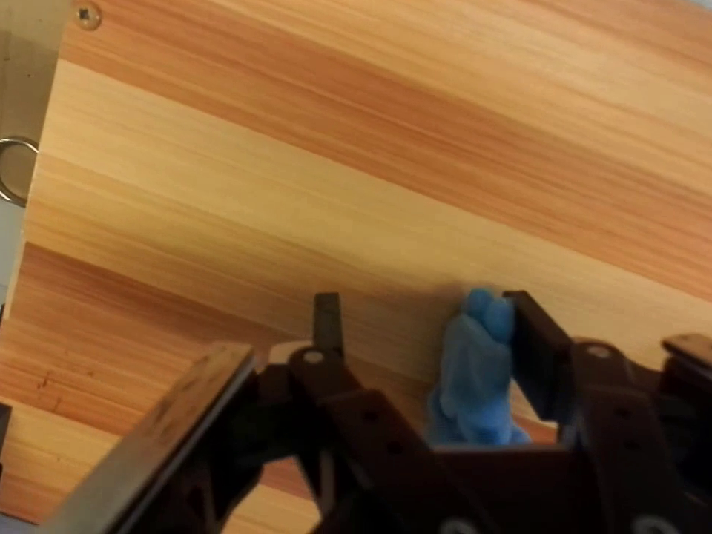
how much further back is the surface at (118,41) compared to the surface at (354,410)
Use a full sentence.
The surface at (118,41) sits deeper in the scene than the surface at (354,410), by 70 millimeters.
Tell me if the surface at (149,490) is nearer to the camera than 40 millimeters.
No.
Checking: how far is the surface at (394,233) from my camera right now? Use a full sentence.
From the viewpoint of this photo, the surface at (394,233) is 181 millimeters away.
